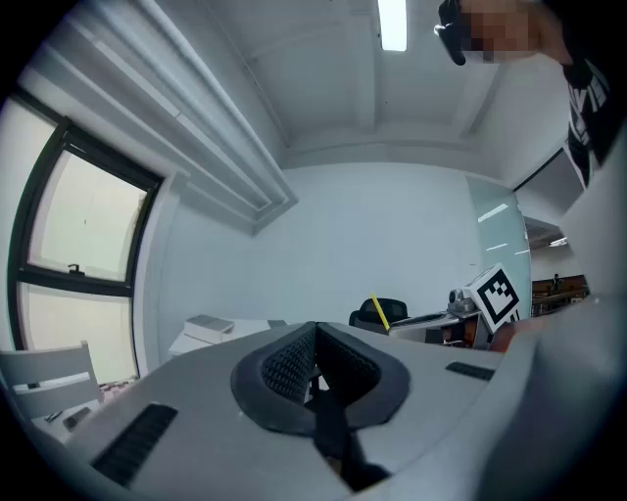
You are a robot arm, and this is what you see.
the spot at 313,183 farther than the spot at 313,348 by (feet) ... 5
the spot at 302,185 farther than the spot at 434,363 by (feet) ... 5
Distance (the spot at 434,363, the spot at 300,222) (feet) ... 5
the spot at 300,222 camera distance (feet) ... 5
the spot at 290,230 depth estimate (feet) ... 5
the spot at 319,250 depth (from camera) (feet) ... 5
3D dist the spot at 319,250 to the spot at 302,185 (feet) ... 3
